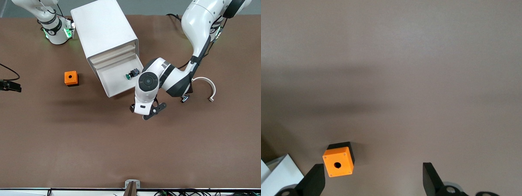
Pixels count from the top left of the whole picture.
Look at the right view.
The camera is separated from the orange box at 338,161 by 49.6cm.
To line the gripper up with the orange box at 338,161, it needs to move 12.3cm left.
